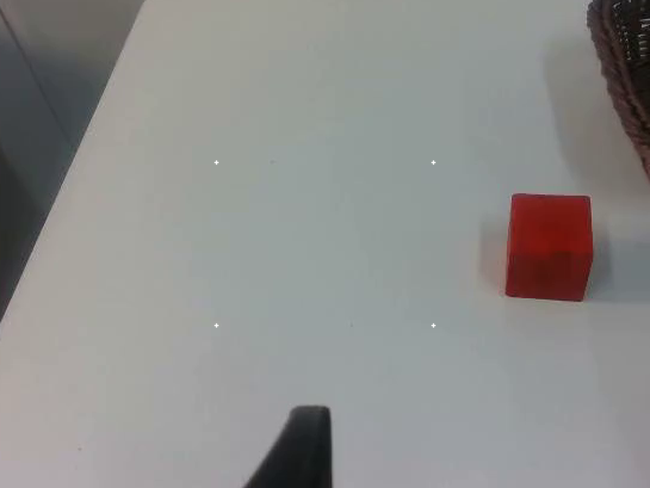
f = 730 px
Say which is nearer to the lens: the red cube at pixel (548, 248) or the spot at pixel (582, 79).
red cube at pixel (548, 248)
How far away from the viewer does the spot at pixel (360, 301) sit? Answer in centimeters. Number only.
48.8
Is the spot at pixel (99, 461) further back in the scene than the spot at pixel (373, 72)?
nope
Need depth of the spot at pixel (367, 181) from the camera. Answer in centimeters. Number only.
56.0
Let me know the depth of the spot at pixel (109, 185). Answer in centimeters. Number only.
59.2
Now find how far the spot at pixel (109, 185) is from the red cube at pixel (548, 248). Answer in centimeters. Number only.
34.6
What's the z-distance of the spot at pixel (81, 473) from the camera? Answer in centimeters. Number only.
43.3
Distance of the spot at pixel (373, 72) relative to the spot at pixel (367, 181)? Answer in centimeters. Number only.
13.8
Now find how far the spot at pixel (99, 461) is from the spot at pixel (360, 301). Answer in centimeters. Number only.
18.7
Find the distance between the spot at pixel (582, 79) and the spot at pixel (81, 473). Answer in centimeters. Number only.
48.1
